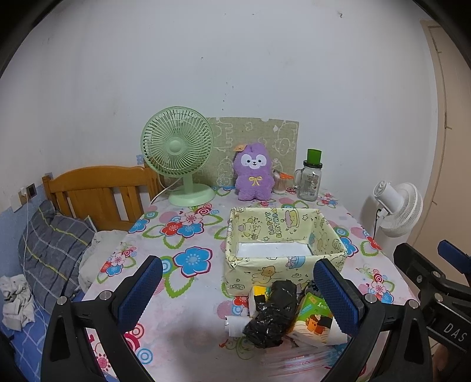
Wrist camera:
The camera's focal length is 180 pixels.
Relative to where the green desk fan is, is the pale yellow cartoon-print box at (282,264) farther from the lens or closer to it?
A) closer
B) farther
A) closer
Is the green lid at a larger or smaller distance from the camera than the green tissue pack? Pick farther or closer.
A) farther
B) closer
A) farther
To reach the purple plush toy, does the green desk fan need to go left or right, judging by the image?
A) right
B) left
A) right
For the green lid, the stationary target, which direction must the wooden headboard at (99,193) be moved horizontally in the image?
A) left
B) right
B) right
Relative to the green desk fan, is the wooden headboard at (99,193) closer to or farther from the camera?
A) farther
B) closer
A) farther
Going by the image alone, is the green tissue pack on the right or the left of the small white roll?
A) left
B) right
B) right
